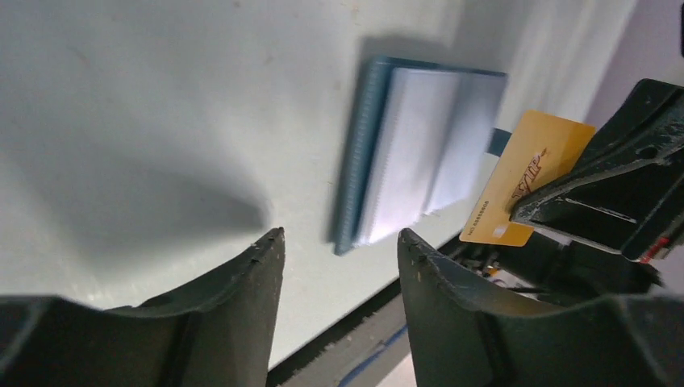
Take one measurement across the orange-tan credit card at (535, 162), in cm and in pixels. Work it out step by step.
Actual size ≈ 8.5 cm
Endpoints: (487, 243), (562, 118)
Size in pixels = √((562 - 487)² + (243 - 118)²) = 146 px
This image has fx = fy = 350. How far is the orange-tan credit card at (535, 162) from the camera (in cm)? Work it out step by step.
Depth = focal length × actual size / size in pixels = 350 × 8.5 / 146 = 20.4 cm
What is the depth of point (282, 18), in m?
0.12
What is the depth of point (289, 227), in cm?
16.3
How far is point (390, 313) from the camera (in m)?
0.30
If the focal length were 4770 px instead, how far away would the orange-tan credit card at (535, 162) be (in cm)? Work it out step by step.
Depth = focal length × actual size / size in pixels = 4770 × 8.5 / 146 = 277.7 cm
